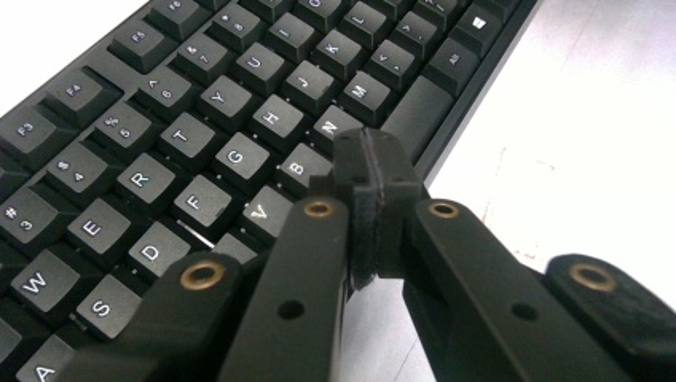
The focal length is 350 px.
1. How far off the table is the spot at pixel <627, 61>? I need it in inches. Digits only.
0.0
